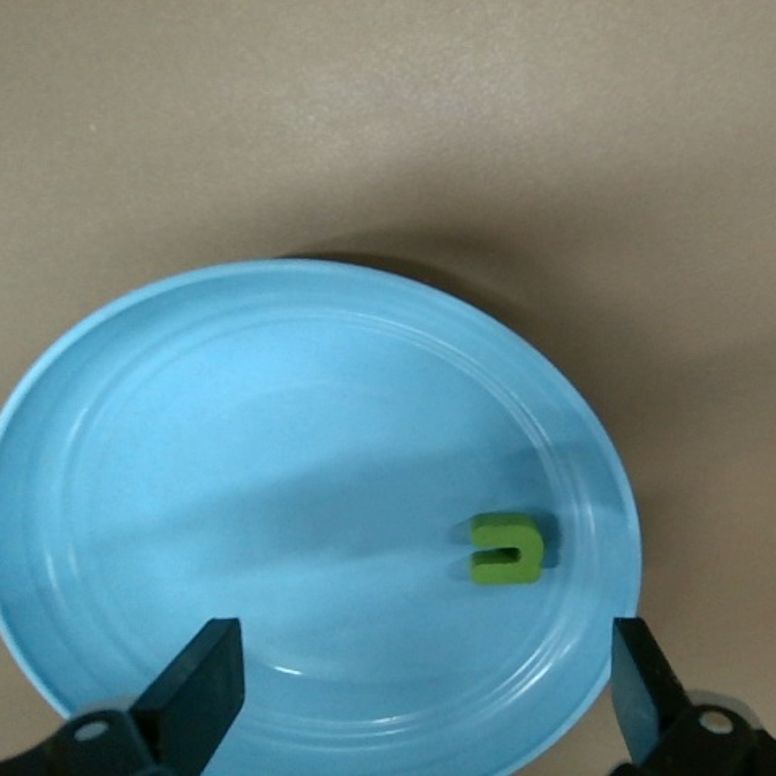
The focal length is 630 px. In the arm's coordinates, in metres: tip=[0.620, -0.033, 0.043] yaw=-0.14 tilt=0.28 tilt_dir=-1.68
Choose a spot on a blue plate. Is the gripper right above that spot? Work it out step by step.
Blue plate: pixel (264, 443)
Going straight down, the gripper lands at: (435, 533)
Error right in the image ≈ -0.052 m
Error up in the image ≈ 0.034 m
Image right, in the arm's axes = (cos(yaw), sin(yaw)) = (cos(-0.14), sin(-0.14)) = (0.990, -0.140)
Image up, in the arm's axes = (-sin(yaw), cos(yaw)) = (0.140, 0.990)
Move = error right · image right + error up · image up = -0.052 · (0.990, -0.140) + 0.034 · (0.140, 0.990) = (-0.047, 0.041) m
Goal = tip + move = (0.620, -0.033) + (-0.047, 0.041) = (0.573, 0.008) m
Distance to move = √((-0.047)² + 0.041²) = 0.062 m
Lined up (within 0.02 m)? 0.062 ≥ 0.02, so no
